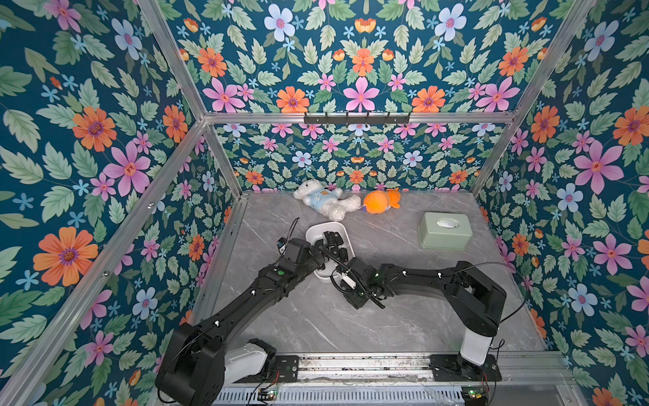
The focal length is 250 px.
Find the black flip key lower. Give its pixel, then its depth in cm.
(332, 239), 101.4 cm
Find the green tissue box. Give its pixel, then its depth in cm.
(452, 231), 97.1 cm
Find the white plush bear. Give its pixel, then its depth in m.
(330, 203), 1.053 m
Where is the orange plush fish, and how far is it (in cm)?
(376, 202), 109.1 cm
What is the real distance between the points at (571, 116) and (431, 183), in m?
0.567
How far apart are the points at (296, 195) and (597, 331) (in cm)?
109.8
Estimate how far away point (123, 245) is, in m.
0.597
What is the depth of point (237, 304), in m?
0.502
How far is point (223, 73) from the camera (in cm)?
83.3
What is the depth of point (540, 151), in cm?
85.6
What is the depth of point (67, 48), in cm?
51.3
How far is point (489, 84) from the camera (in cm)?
86.7
